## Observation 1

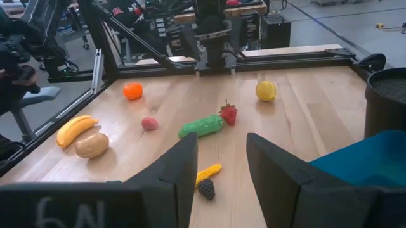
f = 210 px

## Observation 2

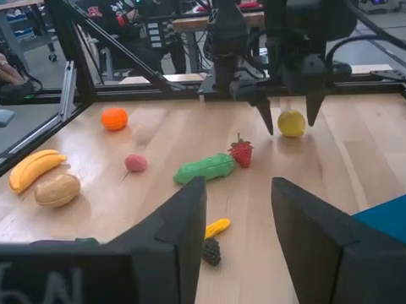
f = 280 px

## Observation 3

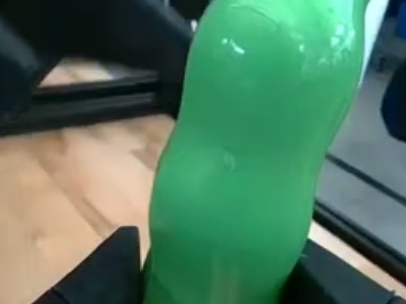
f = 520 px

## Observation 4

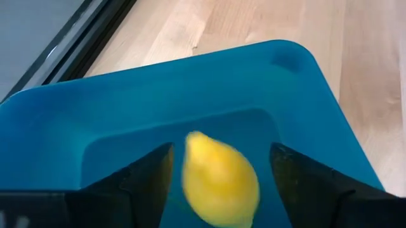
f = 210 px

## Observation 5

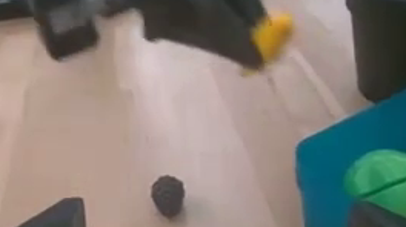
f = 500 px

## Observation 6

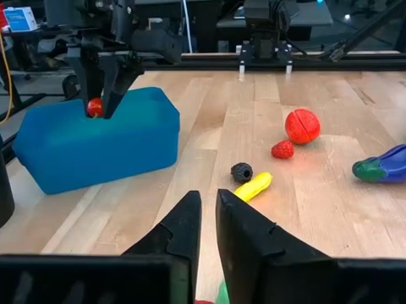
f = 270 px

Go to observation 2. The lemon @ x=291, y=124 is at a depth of 452 mm.
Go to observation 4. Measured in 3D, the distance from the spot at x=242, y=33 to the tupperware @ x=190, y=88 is 112 mm.
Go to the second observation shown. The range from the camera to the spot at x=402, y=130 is 447 mm.
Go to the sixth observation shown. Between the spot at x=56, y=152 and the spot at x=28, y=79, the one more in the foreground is the spot at x=56, y=152.
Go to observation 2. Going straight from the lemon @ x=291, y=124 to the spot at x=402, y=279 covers 431 mm.
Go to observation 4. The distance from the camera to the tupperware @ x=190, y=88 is 143 mm.
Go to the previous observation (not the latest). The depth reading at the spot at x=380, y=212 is 100 mm.
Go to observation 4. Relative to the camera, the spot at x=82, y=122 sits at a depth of 151 mm.
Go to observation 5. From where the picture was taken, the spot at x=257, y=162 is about 382 mm away.
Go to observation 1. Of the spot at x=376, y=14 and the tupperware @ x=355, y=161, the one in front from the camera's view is the tupperware @ x=355, y=161.
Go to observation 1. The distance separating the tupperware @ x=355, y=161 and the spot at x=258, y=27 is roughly 297 mm.
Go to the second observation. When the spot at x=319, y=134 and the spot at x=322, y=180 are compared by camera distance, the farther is the spot at x=319, y=134.
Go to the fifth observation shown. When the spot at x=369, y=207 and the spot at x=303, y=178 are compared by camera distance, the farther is the spot at x=303, y=178.
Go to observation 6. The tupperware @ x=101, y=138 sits 295 mm from the camera.
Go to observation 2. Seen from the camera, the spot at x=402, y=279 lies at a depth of 42 mm.
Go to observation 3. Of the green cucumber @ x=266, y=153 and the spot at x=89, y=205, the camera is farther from the spot at x=89, y=205.
